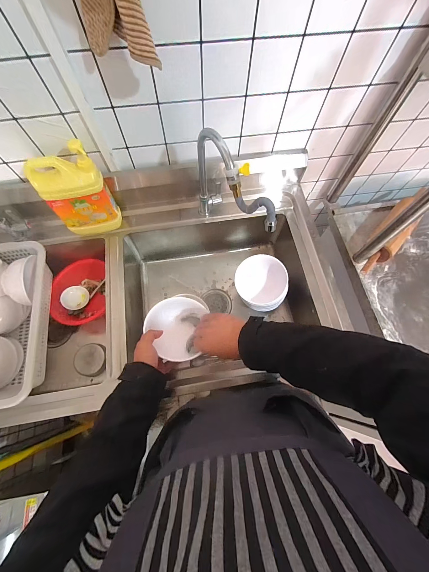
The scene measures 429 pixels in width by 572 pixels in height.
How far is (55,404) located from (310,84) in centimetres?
143.8

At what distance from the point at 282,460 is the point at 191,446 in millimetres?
129

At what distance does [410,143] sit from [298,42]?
55.5 centimetres

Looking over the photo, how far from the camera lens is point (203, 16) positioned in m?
0.421

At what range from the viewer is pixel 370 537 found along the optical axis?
16.7 cm

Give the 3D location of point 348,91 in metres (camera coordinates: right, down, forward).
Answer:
(0.328, -0.477, 0.590)

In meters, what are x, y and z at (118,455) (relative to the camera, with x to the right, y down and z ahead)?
(-0.145, 0.256, 0.364)

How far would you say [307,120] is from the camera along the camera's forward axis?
0.638 meters

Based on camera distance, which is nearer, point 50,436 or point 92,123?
point 92,123

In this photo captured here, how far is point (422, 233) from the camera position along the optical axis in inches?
35.44

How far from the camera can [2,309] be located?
2.236 ft

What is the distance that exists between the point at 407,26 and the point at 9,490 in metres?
1.888

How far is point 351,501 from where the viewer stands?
0.196 m

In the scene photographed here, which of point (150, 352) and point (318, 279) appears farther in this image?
point (318, 279)

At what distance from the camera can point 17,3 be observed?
1.229 ft

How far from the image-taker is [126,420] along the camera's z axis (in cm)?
39.5

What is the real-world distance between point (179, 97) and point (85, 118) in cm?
21.5

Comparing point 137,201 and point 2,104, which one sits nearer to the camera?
point 2,104

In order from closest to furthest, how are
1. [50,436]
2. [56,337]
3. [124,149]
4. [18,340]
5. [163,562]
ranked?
1. [163,562]
2. [124,149]
3. [18,340]
4. [56,337]
5. [50,436]

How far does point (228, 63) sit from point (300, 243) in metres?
0.452

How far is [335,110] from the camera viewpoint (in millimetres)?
629

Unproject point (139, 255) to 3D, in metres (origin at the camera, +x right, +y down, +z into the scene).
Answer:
(-0.267, -0.109, 0.851)

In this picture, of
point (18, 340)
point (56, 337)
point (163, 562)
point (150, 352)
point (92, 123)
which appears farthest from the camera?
point (56, 337)
